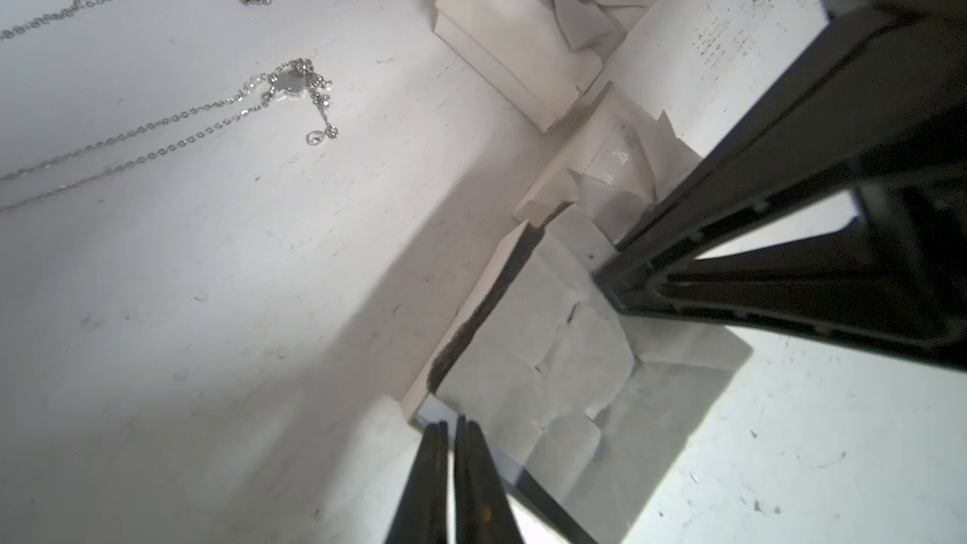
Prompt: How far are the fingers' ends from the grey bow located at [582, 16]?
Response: Around 0.145 meters.

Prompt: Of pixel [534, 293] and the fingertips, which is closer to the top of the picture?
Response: Pixel [534, 293].

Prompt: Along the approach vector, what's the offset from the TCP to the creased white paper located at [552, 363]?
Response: Around 0.015 meters.

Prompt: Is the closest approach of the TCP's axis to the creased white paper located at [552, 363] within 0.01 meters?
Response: No.

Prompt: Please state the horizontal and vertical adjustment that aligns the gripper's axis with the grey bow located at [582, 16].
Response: 0.051 meters right, then 0.092 meters up.

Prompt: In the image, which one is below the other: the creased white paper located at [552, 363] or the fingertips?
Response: The fingertips.

